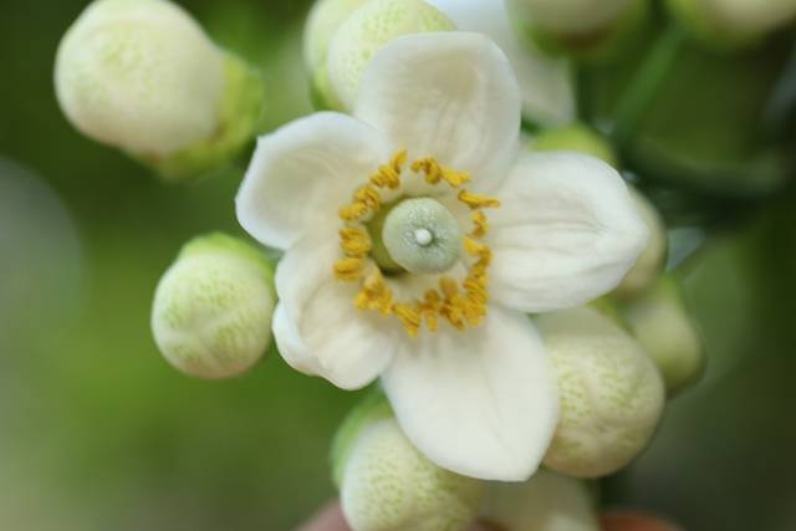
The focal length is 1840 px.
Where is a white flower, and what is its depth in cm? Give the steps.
Location: (435, 200)
Endpoints: (376, 55), (510, 476)
Size in pixels = sqrt((510 - 376)^2 + (476 - 55)^2) = 442 px
Real size ≈ 4.1 cm
Distance from the camera = focal length * real size / size in pixels = 1840 * 4.1 / 442 = 17.1 cm
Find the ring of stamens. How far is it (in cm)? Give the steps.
Location: (433, 300)
Endpoints: (371, 175), (460, 327)
Size in pixels = sqrt((460 - 371)^2 + (327 - 175)^2) = 176 px
Real size ≈ 1.7 cm
Distance from the camera = focal length * real size / size in pixels = 1840 * 1.7 / 176 = 17.8 cm
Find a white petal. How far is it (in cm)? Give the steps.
Location: (478, 397)
Endpoints: (397, 355), (551, 435)
Size in pixels = sqrt((551 - 397)^2 + (435 - 355)^2) = 174 px
Real size ≈ 1.6 cm
Distance from the camera = focal length * real size / size in pixels = 1840 * 1.6 / 174 = 16.9 cm
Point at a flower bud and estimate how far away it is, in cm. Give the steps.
Location: (600, 393)
Endpoints: (587, 307), (610, 473)
Size in pixels = sqrt((610 - 587)^2 + (473 - 307)^2) = 168 px
Real size ≈ 1.5 cm
Distance from the camera = focal length * real size / size in pixels = 1840 * 1.5 / 168 = 16.4 cm
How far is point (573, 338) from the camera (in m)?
0.172
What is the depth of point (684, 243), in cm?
22.5
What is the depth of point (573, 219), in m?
0.172
